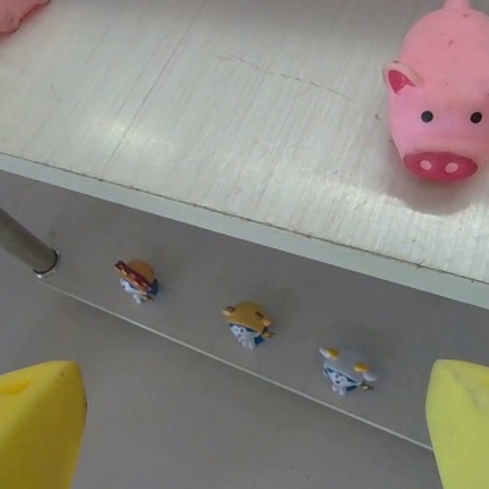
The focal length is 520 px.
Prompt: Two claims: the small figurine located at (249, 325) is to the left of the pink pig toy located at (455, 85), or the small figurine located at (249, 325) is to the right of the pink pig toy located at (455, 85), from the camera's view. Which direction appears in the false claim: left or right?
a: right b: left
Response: a

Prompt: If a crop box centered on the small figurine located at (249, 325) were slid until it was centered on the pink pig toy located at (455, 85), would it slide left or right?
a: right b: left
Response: a

